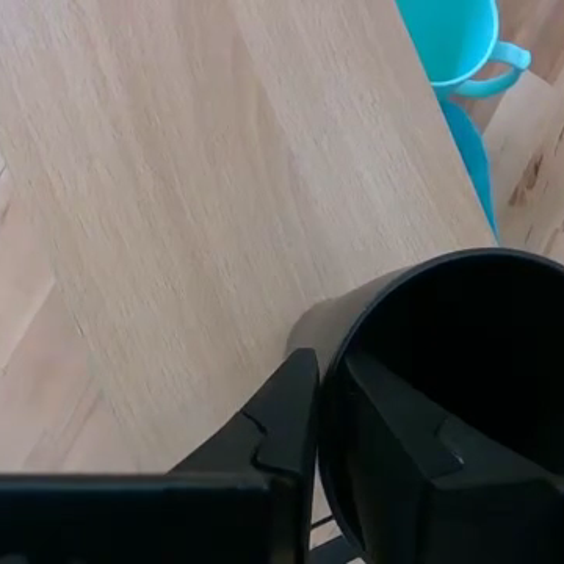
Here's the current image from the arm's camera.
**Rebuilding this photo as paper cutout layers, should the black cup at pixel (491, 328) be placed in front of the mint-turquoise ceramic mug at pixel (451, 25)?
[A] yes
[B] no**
[A]

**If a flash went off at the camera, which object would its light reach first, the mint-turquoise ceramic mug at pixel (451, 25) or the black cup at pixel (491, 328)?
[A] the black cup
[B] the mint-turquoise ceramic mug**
[A]

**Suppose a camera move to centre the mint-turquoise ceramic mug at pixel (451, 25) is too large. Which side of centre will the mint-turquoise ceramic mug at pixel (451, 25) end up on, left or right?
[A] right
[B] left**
[B]

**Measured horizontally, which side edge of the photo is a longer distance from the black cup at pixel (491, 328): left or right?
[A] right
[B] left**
[B]

